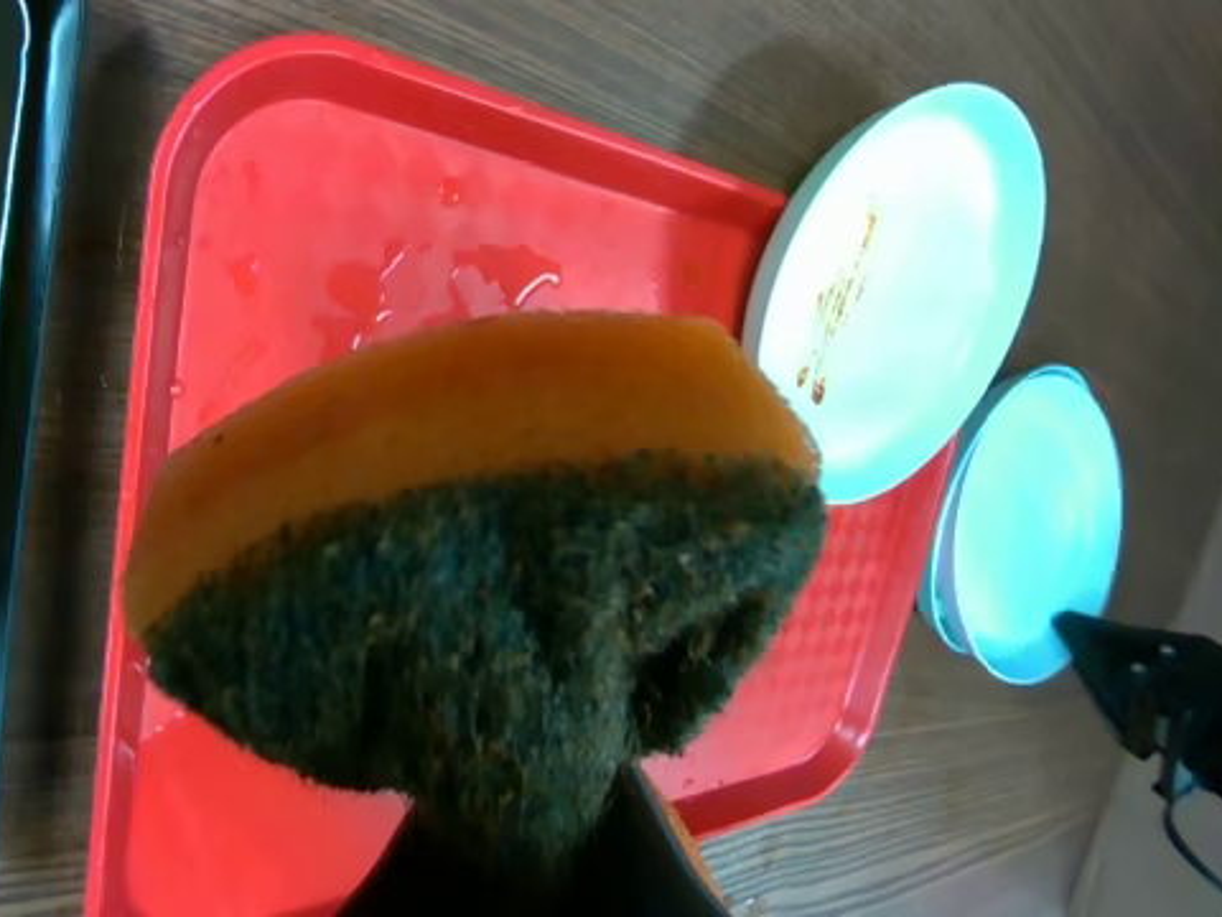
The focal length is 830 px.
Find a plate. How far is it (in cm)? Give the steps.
Location: (1029, 543)
Opposite edges: (992, 672), (1078, 376)
Apparent size = sqrt((1078 - 992)^2 + (672 - 376)^2) = 308 px
Actual size ≈ 19.4 cm
Depth = focal length * actual size / apparent size = 830 * 19.4 / 308 = 52.3 cm
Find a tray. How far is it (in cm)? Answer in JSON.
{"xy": [383, 202], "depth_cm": 24.8}
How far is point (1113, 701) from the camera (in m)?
0.483
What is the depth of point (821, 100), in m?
0.342
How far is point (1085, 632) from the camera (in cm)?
51.5
